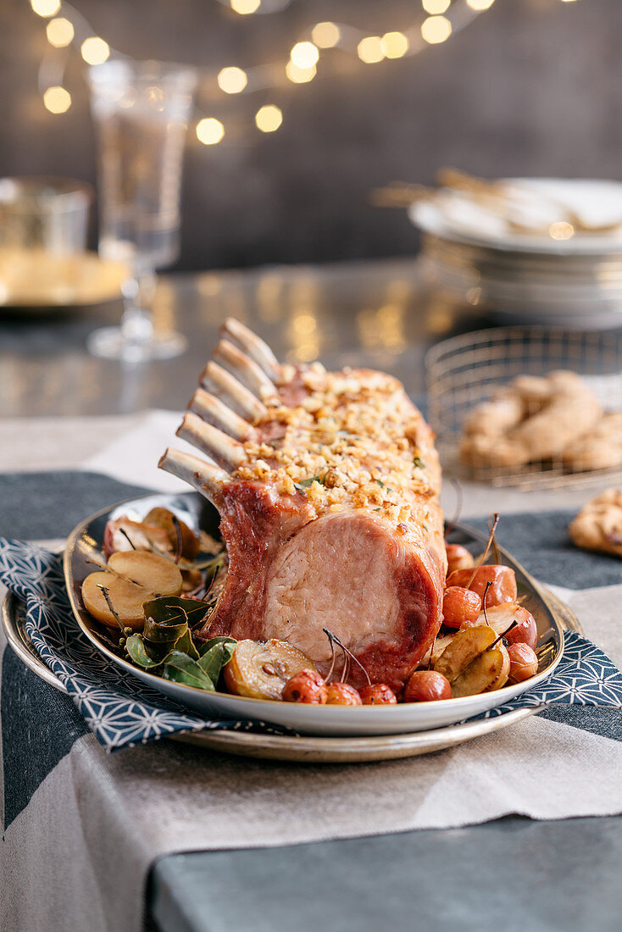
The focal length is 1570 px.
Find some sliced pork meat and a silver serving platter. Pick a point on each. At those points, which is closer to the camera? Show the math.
Sliced pork meat: at (320, 508), depth ~ 82.7 cm
Silver serving platter: at (303, 713), depth ~ 75.0 cm
Comparison: 75.0 < 82.7
Answer: silver serving platter
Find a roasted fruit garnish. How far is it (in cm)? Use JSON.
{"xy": [130, 587], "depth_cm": 87.8}
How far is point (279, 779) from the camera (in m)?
0.766
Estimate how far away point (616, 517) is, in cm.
107.8
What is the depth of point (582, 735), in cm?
82.6
